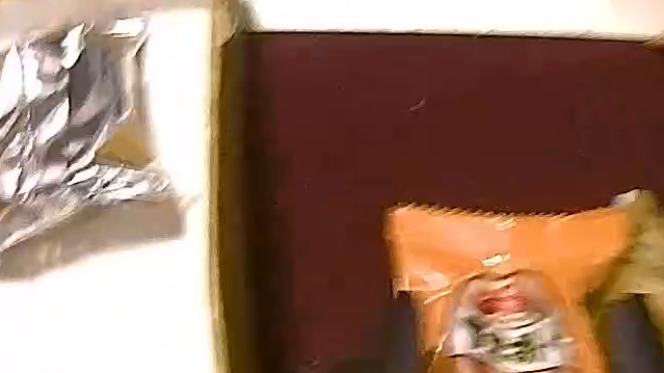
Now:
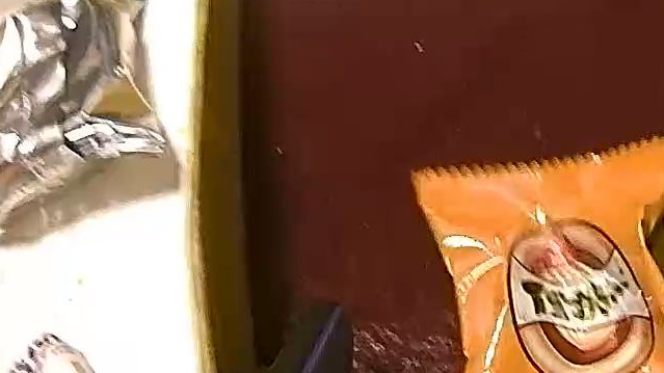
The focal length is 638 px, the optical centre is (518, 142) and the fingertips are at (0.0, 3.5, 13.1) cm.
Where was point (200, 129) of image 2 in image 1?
[215, 185]
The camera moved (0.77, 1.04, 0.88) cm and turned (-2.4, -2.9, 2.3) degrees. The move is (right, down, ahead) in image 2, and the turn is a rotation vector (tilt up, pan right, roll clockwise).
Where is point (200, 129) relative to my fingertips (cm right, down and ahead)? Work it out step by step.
Same point in image 1: (215, 185)
Lens distortion: significant, but it mostly cancels in the depth
Without the rotation = (215, 185) rotated by (2.4, 2.9, -2.3) degrees = (256, 169)
Shift in x = 256 − 200 = 56 px
Pixels from centre = 256 − 518 = -262 px
Depth = (focal length × move right − pixels from centre × move ahead) / shift = (638 × 0.77 − (-262) × 0.88) / 56 = (491.26 − (-230.56)) / 56 = 721.82 / 56 = 12.9 cm
Right of the camera ≈ -7.1 cm
Down from the camera ≈ -0.3 cm
Offset = (right, down, depth) − fingertips = (-7.1, -0.3, 12.9) − (0.0, 3.5, 13.1) = (-7.1, -3.8, -0.2) cm
Is that point where the fingertips would close? no
